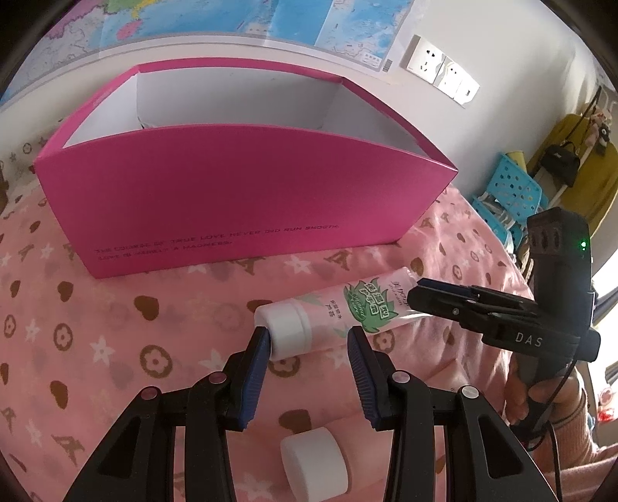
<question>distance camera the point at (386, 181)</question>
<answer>Around 5.9 in</answer>
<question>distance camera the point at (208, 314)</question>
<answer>Around 5.6 in</answer>
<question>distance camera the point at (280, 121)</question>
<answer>Around 12.0 in</answer>
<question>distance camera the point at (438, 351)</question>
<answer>Around 7.0 in</answer>
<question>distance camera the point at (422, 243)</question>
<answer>Around 9.6 in</answer>
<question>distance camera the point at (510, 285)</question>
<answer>Around 10.8 in</answer>
